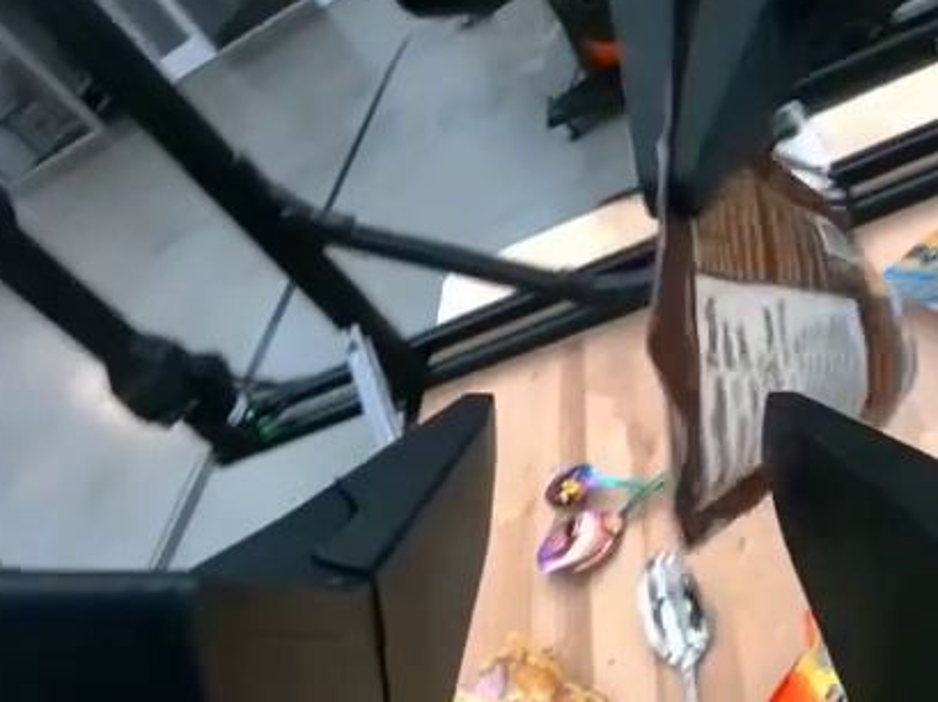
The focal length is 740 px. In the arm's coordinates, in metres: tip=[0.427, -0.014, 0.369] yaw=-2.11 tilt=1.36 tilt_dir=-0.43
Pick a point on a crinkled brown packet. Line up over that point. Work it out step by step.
Crinkled brown packet: pixel (757, 345)
Where the gripper would land: (677, 493)
Gap right in the picture: about 0.020 m
Gap up in the picture: about 0.021 m
Picture right, in the arm's axes = (cos(yaw), sin(yaw)) = (cos(-2.11), sin(-2.11)) = (-0.513, -0.858)
Picture up, in the arm's axes = (-sin(yaw), cos(yaw)) = (0.858, -0.513)
Move = gap right * picture right + gap up * picture up = 0.020 * (-0.513, -0.858) + 0.021 * (0.858, -0.513) = (0.008, -0.028) m
Goal = tip + move = (0.427, -0.014) + (0.008, -0.028) = (0.435, -0.042) m
Length of the move = sqrt(0.008^2 + (-0.028)^2) = 0.029 m
Lined up to begin with (within 0.02 m)? 0.029 >= 0.02, so no
